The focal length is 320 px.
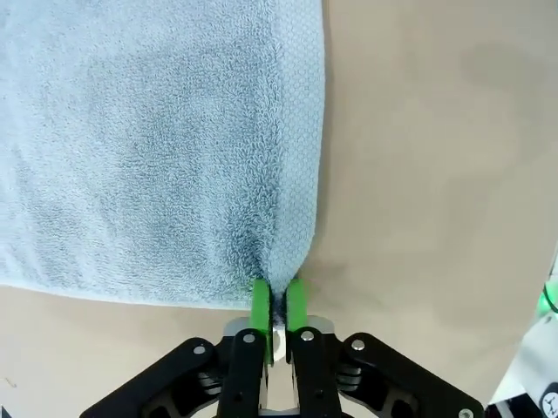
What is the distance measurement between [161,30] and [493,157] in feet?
0.55

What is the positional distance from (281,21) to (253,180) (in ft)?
0.23

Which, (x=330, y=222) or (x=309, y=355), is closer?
(x=309, y=355)

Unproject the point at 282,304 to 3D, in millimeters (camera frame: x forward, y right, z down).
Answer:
(150, 3, 44)

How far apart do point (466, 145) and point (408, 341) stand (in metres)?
0.12

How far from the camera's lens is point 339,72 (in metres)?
0.12

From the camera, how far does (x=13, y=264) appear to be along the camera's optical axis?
0.553ft

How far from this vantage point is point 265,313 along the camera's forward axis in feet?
0.40

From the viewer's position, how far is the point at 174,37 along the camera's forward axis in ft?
0.39

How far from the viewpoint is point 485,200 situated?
0.446 ft

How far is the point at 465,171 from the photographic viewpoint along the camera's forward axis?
0.13 m

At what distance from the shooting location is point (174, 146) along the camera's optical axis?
0.14 m

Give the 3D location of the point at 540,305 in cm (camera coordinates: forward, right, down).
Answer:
(30.4, 35.1, 12.1)

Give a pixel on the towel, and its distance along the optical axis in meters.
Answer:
(147, 147), 0.137 meters

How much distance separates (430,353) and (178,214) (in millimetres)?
170

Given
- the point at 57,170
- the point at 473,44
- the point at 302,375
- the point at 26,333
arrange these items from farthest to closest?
the point at 26,333 > the point at 57,170 > the point at 473,44 > the point at 302,375

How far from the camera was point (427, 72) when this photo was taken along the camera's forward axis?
119 mm

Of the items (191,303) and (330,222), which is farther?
(191,303)
